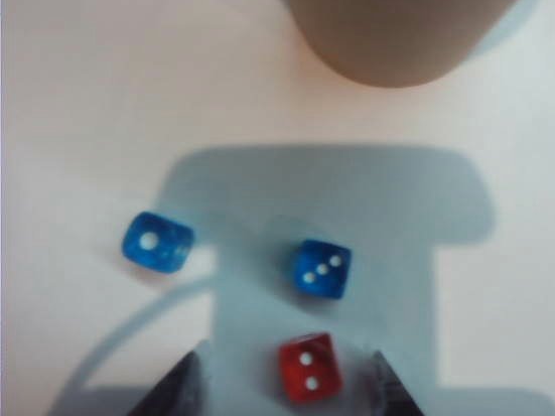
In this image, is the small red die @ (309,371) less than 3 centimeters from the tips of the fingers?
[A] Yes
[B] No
A
